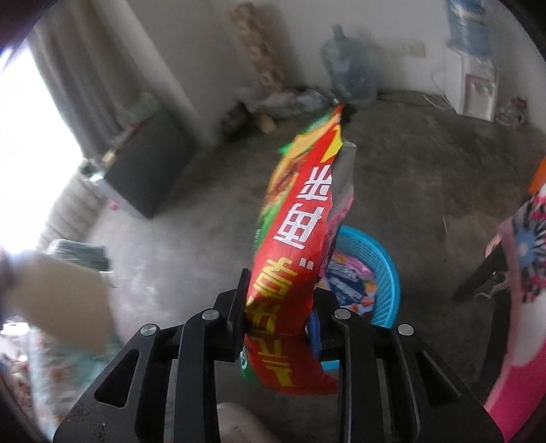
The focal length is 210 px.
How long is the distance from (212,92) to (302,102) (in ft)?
1.97

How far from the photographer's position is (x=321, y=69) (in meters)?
1.07

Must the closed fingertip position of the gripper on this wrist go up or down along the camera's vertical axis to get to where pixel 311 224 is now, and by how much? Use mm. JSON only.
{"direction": "up", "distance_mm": 36}

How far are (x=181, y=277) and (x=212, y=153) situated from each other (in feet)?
2.64

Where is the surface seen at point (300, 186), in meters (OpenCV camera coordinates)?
(0.011, -0.019, 0.104)

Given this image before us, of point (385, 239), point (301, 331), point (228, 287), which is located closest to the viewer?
point (301, 331)

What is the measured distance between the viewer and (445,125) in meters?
0.73

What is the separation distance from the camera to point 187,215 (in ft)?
3.11

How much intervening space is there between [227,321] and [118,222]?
168.4cm

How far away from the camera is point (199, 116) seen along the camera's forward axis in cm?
111.6

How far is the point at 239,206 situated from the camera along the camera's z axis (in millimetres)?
849

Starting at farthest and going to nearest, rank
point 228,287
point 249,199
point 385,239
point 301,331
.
point 249,199 → point 228,287 → point 385,239 → point 301,331

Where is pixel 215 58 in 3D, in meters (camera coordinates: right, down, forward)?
(-0.432, -1.126, 1.049)

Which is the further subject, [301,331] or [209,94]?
[209,94]

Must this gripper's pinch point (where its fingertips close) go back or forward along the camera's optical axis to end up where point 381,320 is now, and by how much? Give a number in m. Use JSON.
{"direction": "forward", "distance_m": 0.181}

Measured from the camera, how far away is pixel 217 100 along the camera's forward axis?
3.898 ft

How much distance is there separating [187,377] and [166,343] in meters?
0.03

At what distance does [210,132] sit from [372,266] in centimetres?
124.8

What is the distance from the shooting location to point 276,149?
99.4 centimetres

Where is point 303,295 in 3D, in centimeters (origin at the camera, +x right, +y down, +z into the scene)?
(1.0, 3.0, 8.5)

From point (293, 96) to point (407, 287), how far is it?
45.18 inches

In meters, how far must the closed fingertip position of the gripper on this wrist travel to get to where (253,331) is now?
0.05

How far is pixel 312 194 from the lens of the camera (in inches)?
3.85

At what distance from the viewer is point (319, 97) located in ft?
3.40

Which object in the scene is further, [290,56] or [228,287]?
[290,56]

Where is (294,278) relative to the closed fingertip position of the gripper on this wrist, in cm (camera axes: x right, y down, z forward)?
(0.5, -1.4, -4.4)

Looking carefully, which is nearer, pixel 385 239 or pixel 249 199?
pixel 385 239
